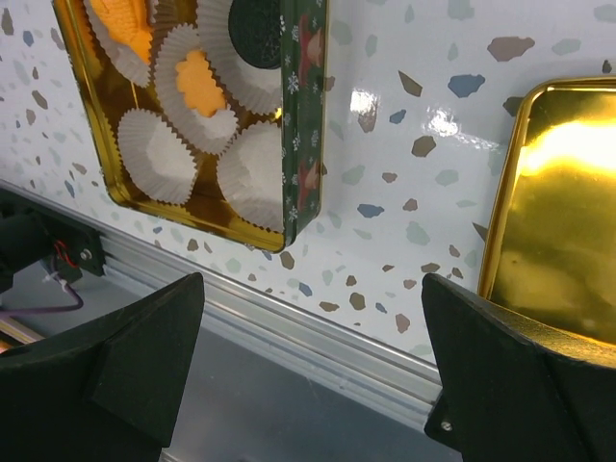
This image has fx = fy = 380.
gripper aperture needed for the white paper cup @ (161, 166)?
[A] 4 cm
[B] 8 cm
[B]
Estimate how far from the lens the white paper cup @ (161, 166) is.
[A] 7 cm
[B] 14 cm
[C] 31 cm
[C]
